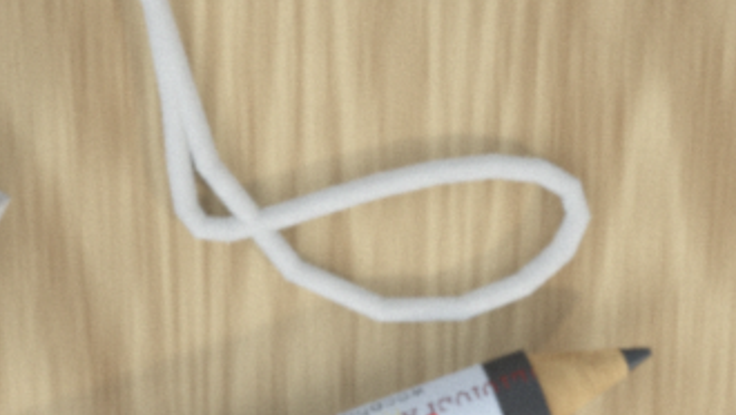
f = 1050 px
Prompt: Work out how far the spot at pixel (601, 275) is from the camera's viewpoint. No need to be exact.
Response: ~8 inches.

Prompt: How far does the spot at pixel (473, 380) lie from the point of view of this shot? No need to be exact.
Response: ~8 inches.

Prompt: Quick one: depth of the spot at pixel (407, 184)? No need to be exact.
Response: ~7 inches.

